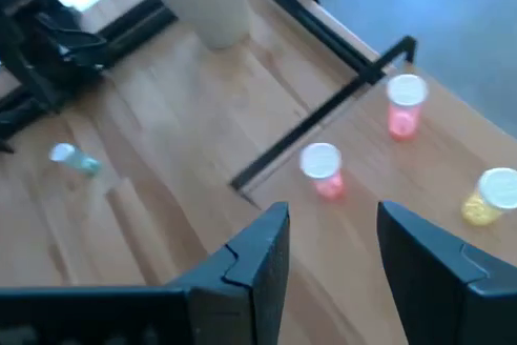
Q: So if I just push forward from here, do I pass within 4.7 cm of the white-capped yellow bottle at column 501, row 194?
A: Nope
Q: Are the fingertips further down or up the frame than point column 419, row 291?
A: Up
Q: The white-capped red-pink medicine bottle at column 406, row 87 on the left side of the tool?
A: Nope
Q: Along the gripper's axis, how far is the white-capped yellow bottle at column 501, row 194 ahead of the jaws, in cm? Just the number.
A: 8.8
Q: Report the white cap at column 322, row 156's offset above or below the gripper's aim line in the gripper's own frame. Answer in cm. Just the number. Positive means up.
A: -2.7
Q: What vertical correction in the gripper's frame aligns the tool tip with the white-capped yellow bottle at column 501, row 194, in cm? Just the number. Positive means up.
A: -3.8
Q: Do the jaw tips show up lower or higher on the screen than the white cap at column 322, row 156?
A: Lower
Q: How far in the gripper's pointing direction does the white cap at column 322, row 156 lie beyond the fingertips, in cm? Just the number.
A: 12.5
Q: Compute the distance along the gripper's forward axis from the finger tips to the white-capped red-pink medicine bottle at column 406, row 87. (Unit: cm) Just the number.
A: 15.2
